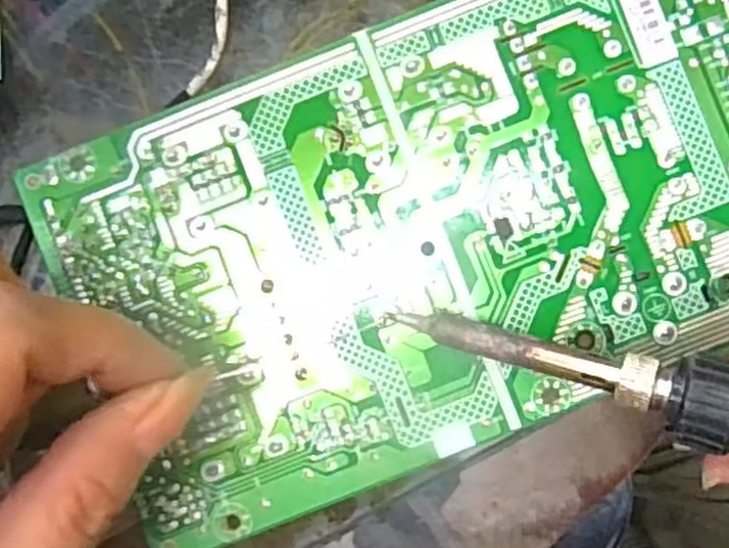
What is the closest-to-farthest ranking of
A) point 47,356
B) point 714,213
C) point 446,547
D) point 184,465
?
1. point 47,356
2. point 714,213
3. point 184,465
4. point 446,547

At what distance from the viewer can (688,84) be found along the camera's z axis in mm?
192

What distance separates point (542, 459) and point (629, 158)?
7.55 inches

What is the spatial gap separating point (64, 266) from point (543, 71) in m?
0.14

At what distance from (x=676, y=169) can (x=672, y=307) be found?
0.04 m

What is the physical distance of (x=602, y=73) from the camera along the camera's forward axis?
0.20 m

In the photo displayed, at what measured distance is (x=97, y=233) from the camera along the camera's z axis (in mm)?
219

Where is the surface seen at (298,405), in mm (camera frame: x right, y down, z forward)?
(-16, 34, 209)

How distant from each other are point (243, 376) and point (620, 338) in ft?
0.32

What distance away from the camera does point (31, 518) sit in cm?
17.0

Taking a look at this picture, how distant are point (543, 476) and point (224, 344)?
0.20m

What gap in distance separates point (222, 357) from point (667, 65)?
0.14 meters

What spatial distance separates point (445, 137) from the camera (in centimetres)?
20.3

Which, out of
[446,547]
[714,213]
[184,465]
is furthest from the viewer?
[446,547]

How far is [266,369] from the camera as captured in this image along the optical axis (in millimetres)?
211

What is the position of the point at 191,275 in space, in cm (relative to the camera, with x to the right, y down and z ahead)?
(-4.5, 0.0, 21.6)

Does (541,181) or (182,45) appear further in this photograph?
(182,45)

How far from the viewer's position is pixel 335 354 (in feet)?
0.68

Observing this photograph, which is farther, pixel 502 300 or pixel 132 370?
pixel 502 300

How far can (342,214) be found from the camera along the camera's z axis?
0.21 m

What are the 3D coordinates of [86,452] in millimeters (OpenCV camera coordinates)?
(-57, 37, 174)

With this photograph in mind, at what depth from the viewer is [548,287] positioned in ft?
0.65
